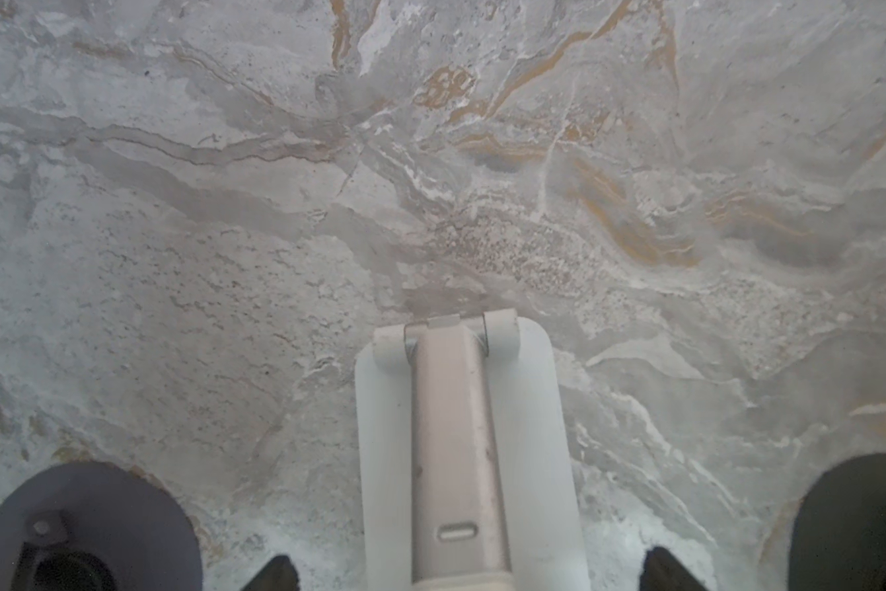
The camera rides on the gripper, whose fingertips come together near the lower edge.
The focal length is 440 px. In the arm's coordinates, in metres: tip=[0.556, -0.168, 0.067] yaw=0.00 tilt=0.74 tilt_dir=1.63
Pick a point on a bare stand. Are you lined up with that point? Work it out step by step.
Bare stand: pixel (390, 463)
Going straight down, the gripper lands at: (464, 581)
Error right in the picture ≈ -0.028 m
Error up in the picture ≈ 0.021 m
Picture right, in the arm's axes = (cos(yaw), sin(yaw)) = (cos(0.00), sin(0.00)) = (1.000, 0.000)
Picture up, in the arm's axes = (-sin(yaw), cos(yaw)) = (0.000, 1.000)
Move = error right · picture right + error up · picture up = -0.028 · (1.000, 0.000) + 0.021 · (0.000, 1.000) = (-0.028, 0.021) m
Goal = tip + move = (0.556, -0.168) + (-0.028, 0.021) = (0.528, -0.147) m
Length of the move = √((-0.028)² + 0.021²) = 0.035 m
Lined up (within 0.02 m)? 0.035 ≥ 0.02, so no
